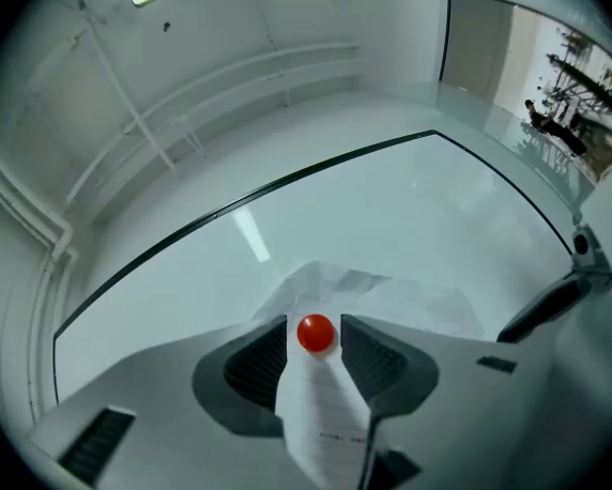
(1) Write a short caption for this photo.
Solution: A robot gripper's view of a small item between its fingers, over a white surface in a white room.
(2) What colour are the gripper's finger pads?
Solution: The finger pads are black.
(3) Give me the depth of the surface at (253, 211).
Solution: 19.3 centimetres
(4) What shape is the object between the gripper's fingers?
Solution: It looks round, like a ball.
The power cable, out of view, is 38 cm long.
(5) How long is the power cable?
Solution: 38 cm
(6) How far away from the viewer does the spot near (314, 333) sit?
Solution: 11.6 centimetres
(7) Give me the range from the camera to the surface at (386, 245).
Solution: 15.5 centimetres
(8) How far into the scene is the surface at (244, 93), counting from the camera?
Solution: 106.6 centimetres
